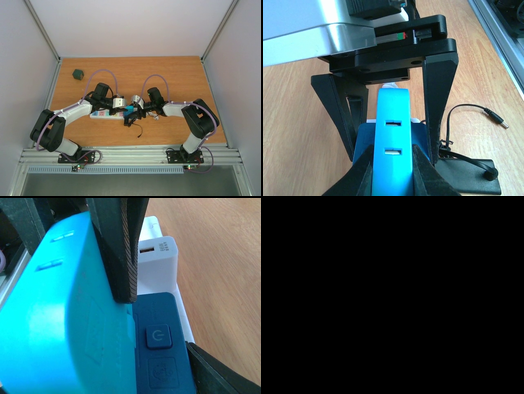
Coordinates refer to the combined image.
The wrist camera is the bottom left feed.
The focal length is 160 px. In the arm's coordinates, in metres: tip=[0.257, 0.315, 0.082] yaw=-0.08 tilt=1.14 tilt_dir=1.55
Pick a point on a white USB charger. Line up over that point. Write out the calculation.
White USB charger: at (157, 255)
Going straight down, the gripper lands at: (130, 351)
Offset right in the picture ≈ 0.023 m
Offset up in the picture ≈ 0.075 m
Picture right, in the arm's axes = (cos(yaw), sin(yaw)) = (cos(-0.08), sin(-0.08)) = (0.997, -0.080)
Picture up, in the arm's axes = (-sin(yaw), cos(yaw)) = (0.080, 0.997)
Move = offset right * picture right + offset up * picture up = 0.023 * (0.997, -0.080) + 0.075 * (0.080, 0.997) = (0.029, 0.073) m
New position = tip + move = (0.257, 0.315) + (0.029, 0.073) = (0.286, 0.388) m
Distance to move = sqrt(0.029^2 + 0.073^2) = 0.079 m
Lined up already (within 0.02 m)? 0.079 >= 0.02, so no
